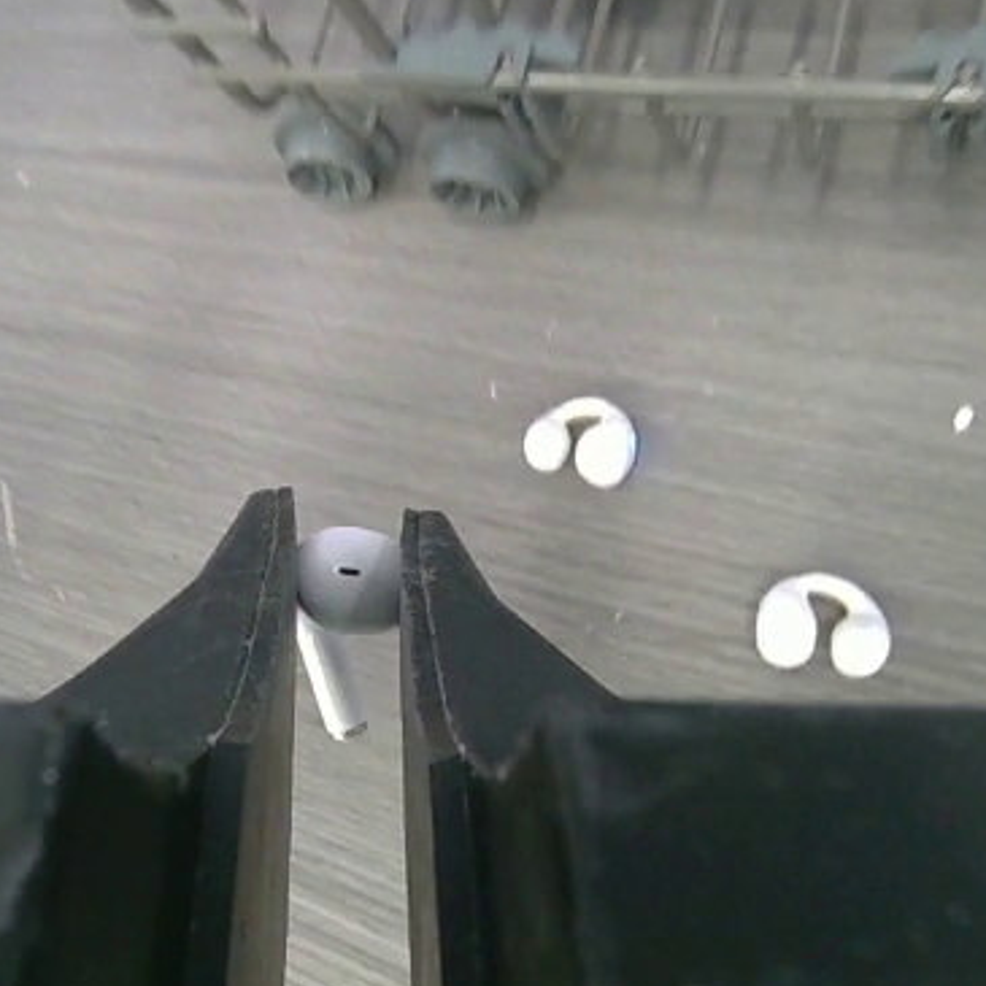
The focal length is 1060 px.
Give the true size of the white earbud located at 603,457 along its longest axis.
I'd say 1.1 in.

